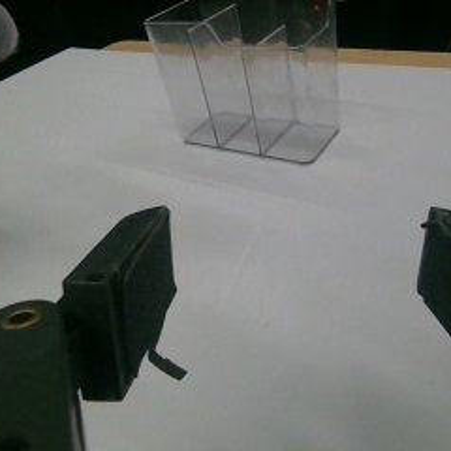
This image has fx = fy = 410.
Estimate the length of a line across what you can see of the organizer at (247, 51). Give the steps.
Actual size ≈ 13.3 cm
Opposite edges: (164, 81), (337, 81)
Size in pixels = 337 - 164 = 173 px
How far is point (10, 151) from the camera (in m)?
0.40
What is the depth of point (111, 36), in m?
1.03
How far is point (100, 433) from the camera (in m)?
0.18
